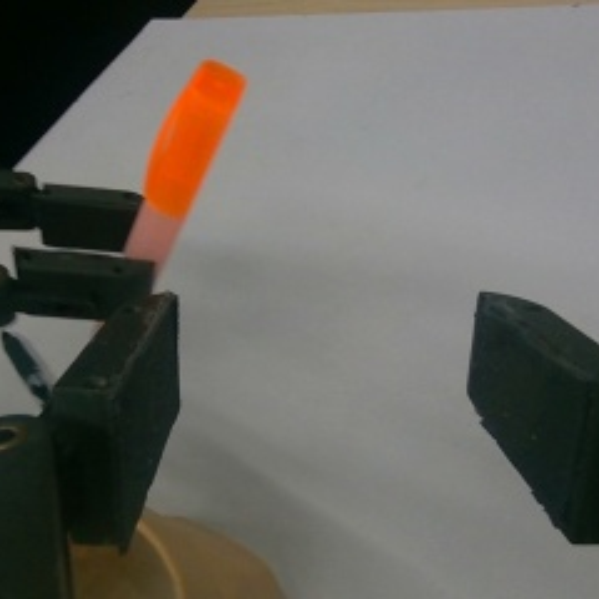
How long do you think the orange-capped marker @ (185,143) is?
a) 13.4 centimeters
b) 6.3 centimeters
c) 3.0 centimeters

b) 6.3 centimeters

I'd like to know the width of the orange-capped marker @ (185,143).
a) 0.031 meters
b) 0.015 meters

b) 0.015 meters

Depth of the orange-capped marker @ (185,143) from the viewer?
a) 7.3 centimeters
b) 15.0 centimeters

b) 15.0 centimeters

